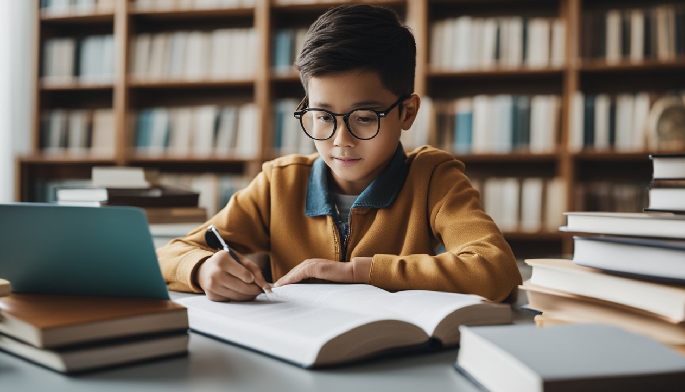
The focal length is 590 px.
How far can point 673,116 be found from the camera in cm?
248

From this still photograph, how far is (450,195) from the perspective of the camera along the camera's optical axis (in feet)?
3.69

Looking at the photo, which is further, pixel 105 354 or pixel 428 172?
pixel 428 172

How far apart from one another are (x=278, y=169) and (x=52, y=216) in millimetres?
731

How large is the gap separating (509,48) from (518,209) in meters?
0.72

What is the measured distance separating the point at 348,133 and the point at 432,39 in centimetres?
180

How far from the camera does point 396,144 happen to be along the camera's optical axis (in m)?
1.20

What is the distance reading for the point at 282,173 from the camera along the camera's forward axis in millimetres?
1292

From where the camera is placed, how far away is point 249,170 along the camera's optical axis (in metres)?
2.96

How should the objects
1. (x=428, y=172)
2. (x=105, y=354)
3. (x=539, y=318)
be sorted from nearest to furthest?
1. (x=105, y=354)
2. (x=539, y=318)
3. (x=428, y=172)

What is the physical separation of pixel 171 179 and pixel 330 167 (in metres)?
2.10

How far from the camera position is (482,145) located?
8.76 ft

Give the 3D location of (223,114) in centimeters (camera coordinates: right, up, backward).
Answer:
(-60, 41, -297)

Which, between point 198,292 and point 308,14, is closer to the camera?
point 198,292

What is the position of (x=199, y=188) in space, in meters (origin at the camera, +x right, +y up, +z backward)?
(-0.73, 0.04, -3.00)

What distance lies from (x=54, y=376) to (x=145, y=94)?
2966mm

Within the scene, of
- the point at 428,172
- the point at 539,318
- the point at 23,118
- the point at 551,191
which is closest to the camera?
the point at 539,318

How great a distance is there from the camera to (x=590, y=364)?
40 centimetres

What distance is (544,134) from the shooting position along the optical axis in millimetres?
2610

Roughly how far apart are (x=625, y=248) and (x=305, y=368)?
32 centimetres

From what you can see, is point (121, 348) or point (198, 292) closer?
point (121, 348)

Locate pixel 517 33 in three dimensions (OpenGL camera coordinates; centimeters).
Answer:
(78, 72, -262)

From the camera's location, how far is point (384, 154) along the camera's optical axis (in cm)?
117
